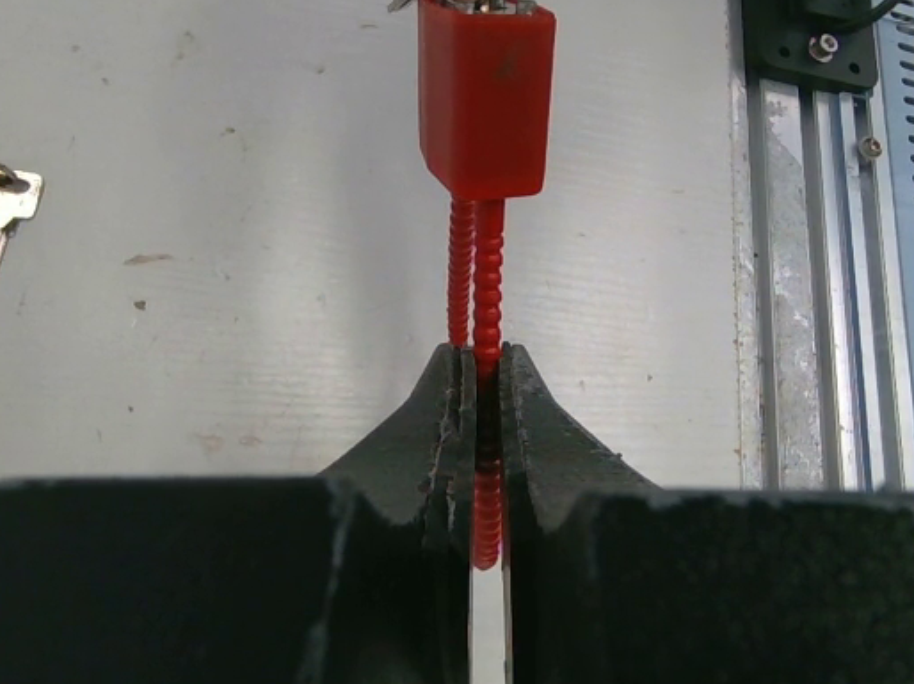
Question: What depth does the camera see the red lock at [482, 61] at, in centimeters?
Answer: 11 centimeters

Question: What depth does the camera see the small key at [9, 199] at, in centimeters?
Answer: 23 centimeters

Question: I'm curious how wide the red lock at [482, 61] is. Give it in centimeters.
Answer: 2 centimeters

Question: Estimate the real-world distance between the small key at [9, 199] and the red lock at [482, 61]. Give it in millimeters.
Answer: 205 millimeters

